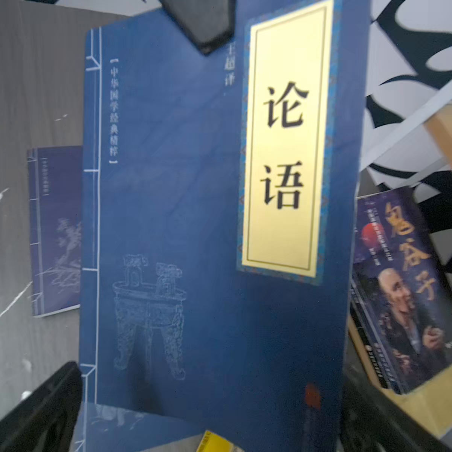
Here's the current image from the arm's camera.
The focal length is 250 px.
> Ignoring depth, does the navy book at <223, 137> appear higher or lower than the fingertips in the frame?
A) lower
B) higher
B)
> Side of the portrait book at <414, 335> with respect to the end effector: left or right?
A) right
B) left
A)
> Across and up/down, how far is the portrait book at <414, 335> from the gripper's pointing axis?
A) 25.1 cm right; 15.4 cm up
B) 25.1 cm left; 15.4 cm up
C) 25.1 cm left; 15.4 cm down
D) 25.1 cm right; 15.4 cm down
D)
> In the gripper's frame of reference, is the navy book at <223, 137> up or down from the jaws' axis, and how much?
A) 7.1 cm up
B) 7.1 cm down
A)
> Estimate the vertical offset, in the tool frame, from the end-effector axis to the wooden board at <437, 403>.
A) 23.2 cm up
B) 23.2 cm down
B)
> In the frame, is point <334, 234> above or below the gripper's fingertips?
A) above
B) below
A)
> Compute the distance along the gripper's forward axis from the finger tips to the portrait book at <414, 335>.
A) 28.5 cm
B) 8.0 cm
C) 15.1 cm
C)
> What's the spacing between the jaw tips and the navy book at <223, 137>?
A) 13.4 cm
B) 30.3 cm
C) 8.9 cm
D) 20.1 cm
C)
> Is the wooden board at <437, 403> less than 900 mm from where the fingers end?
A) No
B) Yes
B)
